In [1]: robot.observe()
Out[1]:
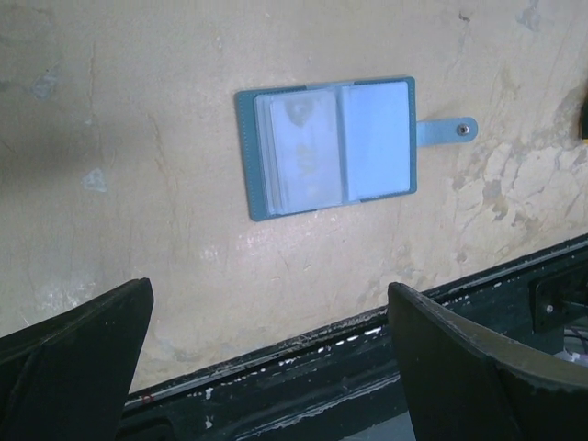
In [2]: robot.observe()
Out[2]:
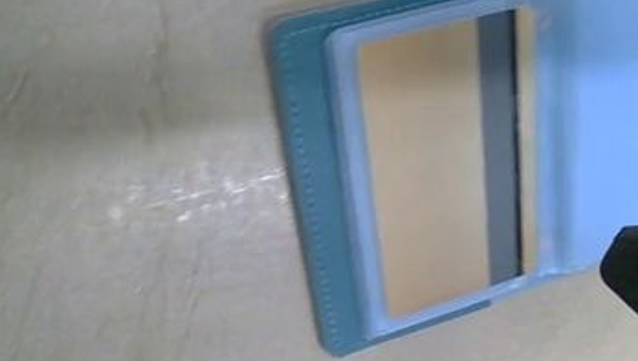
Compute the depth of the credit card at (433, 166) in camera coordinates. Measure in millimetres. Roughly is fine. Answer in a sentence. I'd say 238 millimeters.
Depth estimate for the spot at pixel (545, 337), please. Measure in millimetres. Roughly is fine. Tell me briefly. Looks like 278 millimeters.
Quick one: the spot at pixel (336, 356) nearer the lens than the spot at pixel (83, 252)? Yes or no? No
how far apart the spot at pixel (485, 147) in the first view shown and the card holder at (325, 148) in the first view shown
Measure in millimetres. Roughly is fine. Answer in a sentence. They're about 180 millimeters apart.
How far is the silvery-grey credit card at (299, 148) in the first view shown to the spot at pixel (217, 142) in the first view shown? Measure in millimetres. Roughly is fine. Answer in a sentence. The distance is about 65 millimeters.
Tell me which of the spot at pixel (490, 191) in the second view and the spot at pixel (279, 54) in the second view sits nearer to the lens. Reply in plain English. The spot at pixel (279, 54) in the second view, it seems.
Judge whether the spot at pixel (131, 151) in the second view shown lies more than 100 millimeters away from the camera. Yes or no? Yes
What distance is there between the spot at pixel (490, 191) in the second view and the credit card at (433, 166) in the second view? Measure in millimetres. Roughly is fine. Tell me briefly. About 22 millimeters apart.
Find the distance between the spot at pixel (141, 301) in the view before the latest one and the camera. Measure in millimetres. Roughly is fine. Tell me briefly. 134 millimeters or so.
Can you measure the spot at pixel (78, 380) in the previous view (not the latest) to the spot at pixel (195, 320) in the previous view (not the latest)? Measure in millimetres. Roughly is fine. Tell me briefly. 248 millimeters or so.
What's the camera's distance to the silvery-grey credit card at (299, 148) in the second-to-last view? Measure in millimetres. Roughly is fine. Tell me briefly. 321 millimeters, roughly.
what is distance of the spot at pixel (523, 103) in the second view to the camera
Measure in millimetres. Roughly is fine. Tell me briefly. Close to 240 millimeters.
